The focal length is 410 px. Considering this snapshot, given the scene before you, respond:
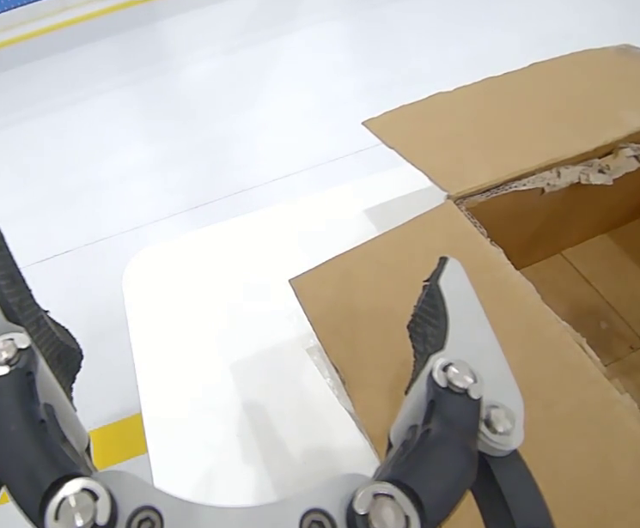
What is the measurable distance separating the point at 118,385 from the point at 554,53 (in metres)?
2.065

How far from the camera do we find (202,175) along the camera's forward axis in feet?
4.585

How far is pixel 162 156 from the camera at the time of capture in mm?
1447

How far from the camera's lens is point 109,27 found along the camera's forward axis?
2.028 meters

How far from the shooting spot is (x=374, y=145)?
4.932 feet

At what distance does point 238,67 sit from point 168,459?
5.919 ft

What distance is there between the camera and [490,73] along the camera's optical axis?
1.756m

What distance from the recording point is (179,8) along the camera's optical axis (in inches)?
83.51

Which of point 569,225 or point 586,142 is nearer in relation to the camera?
point 586,142

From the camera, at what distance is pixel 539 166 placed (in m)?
0.314

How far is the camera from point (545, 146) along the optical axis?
324 millimetres

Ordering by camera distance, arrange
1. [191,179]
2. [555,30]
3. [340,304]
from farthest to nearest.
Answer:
[555,30], [191,179], [340,304]

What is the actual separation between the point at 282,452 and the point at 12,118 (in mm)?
2002

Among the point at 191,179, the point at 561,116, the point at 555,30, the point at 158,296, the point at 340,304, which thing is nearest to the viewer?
the point at 340,304

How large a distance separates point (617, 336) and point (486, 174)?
226 mm

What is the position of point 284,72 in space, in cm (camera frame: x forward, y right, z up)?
(175.6, -14.4, 83.1)

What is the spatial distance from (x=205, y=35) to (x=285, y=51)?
45.7 cm

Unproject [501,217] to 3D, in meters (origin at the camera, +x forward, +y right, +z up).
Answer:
(0.344, 0.135, 0.036)

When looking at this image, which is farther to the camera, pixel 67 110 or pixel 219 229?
pixel 67 110

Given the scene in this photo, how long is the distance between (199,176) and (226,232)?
3.320 ft

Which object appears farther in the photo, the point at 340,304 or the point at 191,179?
the point at 191,179

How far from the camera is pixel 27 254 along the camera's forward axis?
118.2 cm

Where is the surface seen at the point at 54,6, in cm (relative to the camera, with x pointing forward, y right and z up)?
(207.9, -155.3, 155.0)
